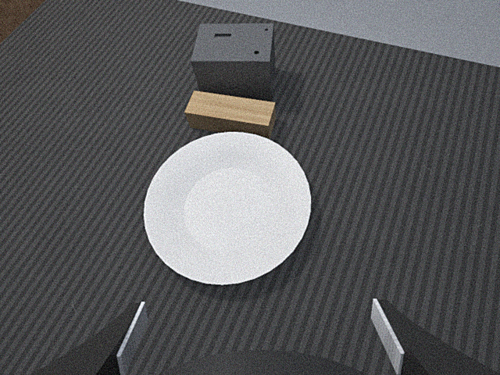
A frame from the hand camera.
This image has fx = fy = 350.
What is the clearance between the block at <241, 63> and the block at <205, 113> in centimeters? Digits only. 0.8
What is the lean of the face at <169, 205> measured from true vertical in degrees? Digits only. 61
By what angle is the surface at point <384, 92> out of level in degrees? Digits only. 0
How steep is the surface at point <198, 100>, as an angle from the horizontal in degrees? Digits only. 0
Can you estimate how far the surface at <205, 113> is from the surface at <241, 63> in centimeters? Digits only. 7.6
